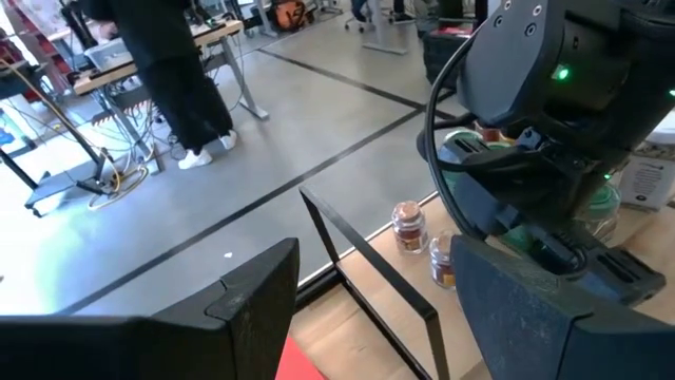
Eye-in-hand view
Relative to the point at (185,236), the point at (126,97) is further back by 82 centimetres.
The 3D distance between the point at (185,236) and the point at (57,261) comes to 90 centimetres.
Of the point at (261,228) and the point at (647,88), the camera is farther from the point at (261,228).
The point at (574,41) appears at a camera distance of 17 centimetres.
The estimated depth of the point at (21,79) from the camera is 231 centimetres.
